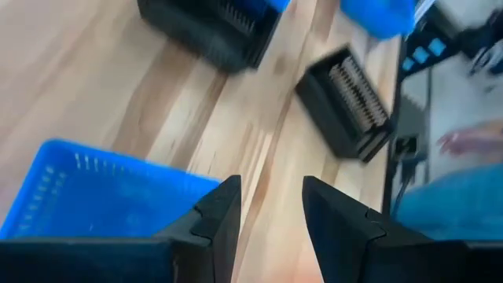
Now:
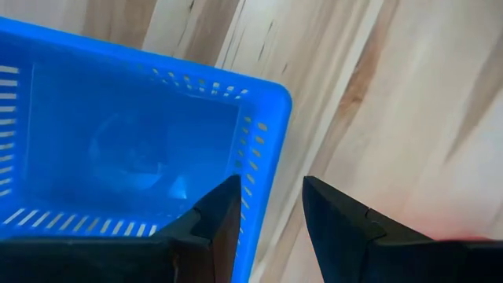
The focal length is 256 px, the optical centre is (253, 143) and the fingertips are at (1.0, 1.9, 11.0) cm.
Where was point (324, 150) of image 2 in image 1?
[246, 229]
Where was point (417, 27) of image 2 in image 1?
[286, 159]
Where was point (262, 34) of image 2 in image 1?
[210, 159]
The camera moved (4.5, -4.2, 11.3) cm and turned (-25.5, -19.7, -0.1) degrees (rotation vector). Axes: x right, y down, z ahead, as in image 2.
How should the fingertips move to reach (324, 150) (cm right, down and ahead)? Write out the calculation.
Match in image 1: (246, 229)
Lens distortion: small
Without the rotation = (246, 229) rotated by (25.5, 19.7, 0.1) degrees = (336, 112)
Disparity in y = 112 − 150 = -38 px
Pixels from centre = 112 − 143 = -31 px
Depth = (focal length × move down − pixels from centre × move ahead) ÷ disparity = (256 × (-4.2) − (-31) × 11.3) ÷ (-38) = (-1075.2 − (-350.3)) ÷ (-38) = -724.9 ÷ (-38) = 19.1 cm
Right of the camera = (x − centre x) × depth ÷ focal length = (324 − 253) × 19.1 ÷ 256 = 5.3 cm
Down from the camera = (y − centre y) × depth ÷ focal length = (150 − 143) × 19.1 ÷ 256 = 0.5 cm
Offset = (right, down, depth) − fingertips = (5.3, 0.5, 19.1) − (1.0, 1.9, 11.0) = (4.3, -1.4, 8.1) cm
Between the fingers? no
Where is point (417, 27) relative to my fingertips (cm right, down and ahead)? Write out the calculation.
Match in image 1: (286, 159)
Lens distortion: small, but the parallax is too slight for a reliable depth
Estimated depth ≈ 17.6 cm
Right of the camera ≈ 11.5 cm
Down from the camera ≈ -8.2 cm
Offset = (right, down, depth) − fingertips = (11.5, -8.2, 17.6) − (1.0, 1.9, 11.0) = (10.5, -10.1, 6.6) cm
Between the fingers? no
